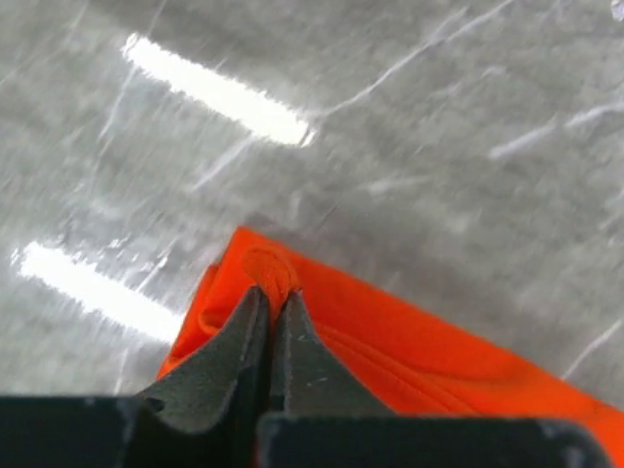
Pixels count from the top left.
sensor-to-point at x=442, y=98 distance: 0.19 m
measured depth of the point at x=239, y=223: 0.19 m
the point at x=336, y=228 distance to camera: 0.20 m
